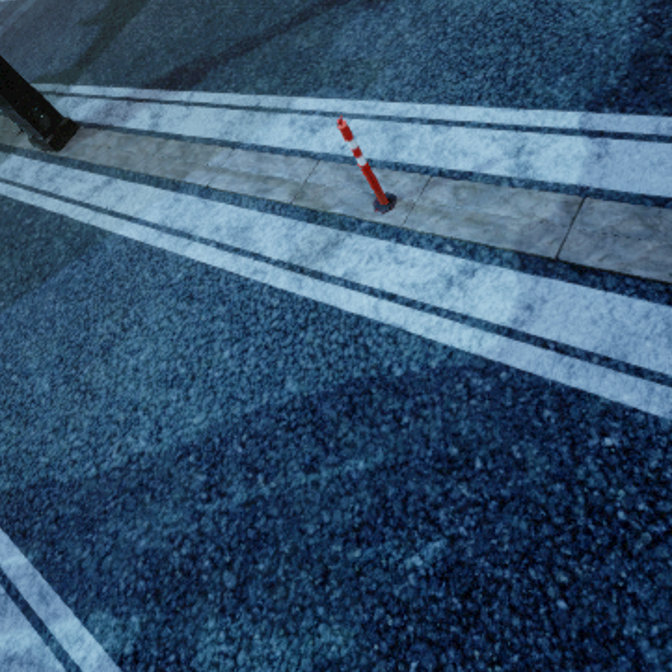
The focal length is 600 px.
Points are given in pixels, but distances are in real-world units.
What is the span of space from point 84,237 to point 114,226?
445 mm

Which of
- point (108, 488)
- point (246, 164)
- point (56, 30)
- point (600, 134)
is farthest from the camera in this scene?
point (56, 30)

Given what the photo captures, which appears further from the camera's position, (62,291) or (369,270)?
(62,291)

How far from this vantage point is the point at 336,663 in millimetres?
3536

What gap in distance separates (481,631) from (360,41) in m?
5.77

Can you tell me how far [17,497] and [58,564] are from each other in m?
0.88

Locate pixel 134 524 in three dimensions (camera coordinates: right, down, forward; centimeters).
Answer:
(-150, 135, 453)

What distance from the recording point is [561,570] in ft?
10.8

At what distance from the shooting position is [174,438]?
4770mm

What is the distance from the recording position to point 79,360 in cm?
572

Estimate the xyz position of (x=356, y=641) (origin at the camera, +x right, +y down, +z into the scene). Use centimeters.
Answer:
(10, 166, 355)

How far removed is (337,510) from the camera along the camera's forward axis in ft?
12.9

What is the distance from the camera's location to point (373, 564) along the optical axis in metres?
3.70

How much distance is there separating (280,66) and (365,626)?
595cm

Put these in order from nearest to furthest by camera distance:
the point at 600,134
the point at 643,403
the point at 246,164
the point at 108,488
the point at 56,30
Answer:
the point at 643,403 < the point at 600,134 < the point at 108,488 < the point at 246,164 < the point at 56,30

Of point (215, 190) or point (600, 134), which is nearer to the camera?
point (600, 134)

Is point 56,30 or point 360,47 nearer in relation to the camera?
point 360,47

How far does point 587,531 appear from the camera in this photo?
3327mm

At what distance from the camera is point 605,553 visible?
3250mm

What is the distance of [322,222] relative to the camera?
5292 millimetres

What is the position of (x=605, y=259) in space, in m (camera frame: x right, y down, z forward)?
(1.76, -0.53, 3.96)

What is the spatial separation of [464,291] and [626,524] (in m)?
1.75

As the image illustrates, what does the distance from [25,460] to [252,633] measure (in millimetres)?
2818
